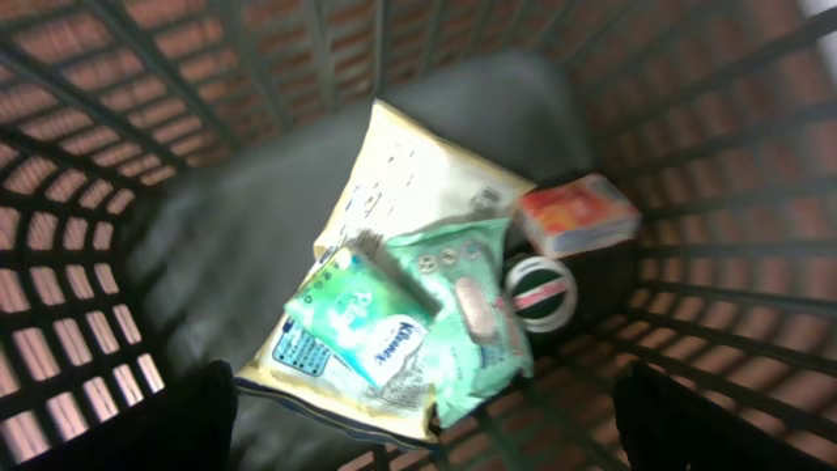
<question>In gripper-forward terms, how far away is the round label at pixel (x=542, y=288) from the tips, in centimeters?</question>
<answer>Something like 20 cm.</answer>
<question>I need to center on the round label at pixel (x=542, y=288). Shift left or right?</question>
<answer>Right, judging by the image.</answer>
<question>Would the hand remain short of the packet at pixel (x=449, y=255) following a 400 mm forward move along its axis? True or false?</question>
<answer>false</answer>
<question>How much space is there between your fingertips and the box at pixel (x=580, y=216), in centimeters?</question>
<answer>About 24 cm from the box at pixel (x=580, y=216).</answer>
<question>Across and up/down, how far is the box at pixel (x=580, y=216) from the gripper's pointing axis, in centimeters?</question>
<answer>The alignment correction needed for the box at pixel (x=580, y=216) in the gripper frame is 11 cm to the right and 5 cm down.</answer>
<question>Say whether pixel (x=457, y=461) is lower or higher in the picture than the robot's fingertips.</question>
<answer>Pixel (x=457, y=461) is lower in the picture.</answer>
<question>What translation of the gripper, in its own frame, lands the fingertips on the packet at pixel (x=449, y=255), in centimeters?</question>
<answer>Measured from the fingertips in the end effector's frame, the packet at pixel (x=449, y=255) lies 2 cm to the right, 6 cm down and 18 cm forward.</answer>
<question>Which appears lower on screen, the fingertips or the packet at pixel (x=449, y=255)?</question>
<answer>In the picture, the fingertips appear lower than the packet at pixel (x=449, y=255).</answer>
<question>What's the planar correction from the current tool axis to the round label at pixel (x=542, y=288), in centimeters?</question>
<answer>Move 9 cm to the right and 10 cm down.</answer>
